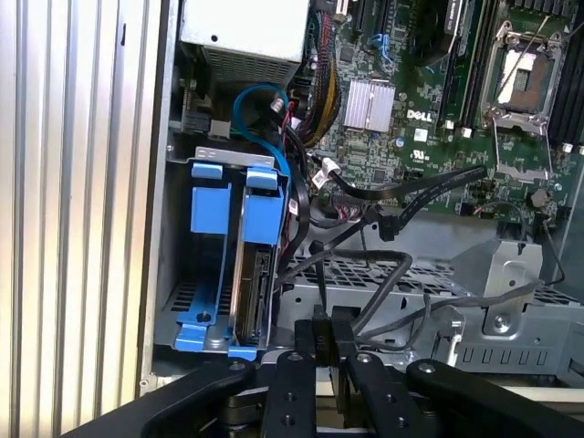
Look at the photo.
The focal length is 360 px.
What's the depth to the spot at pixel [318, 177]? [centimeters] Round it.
27 cm
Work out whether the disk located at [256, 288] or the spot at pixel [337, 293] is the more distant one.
the spot at pixel [337, 293]
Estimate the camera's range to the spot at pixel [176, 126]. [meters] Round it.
0.20 m
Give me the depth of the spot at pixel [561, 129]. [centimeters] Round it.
37 cm
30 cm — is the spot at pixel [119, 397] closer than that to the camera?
no
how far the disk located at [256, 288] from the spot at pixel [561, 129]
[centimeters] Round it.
37 cm
